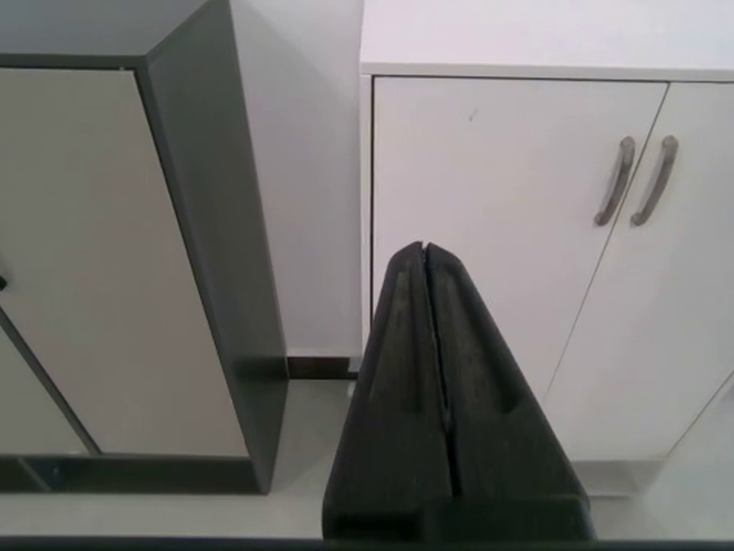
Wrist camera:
nearer item, the spot at (20, 297) vs the spot at (509, 211): the spot at (509, 211)
nearer item, the spot at (643, 196) vs the spot at (20, 487): the spot at (643, 196)
nearer item, the spot at (214, 198) vs the spot at (431, 230): the spot at (431, 230)
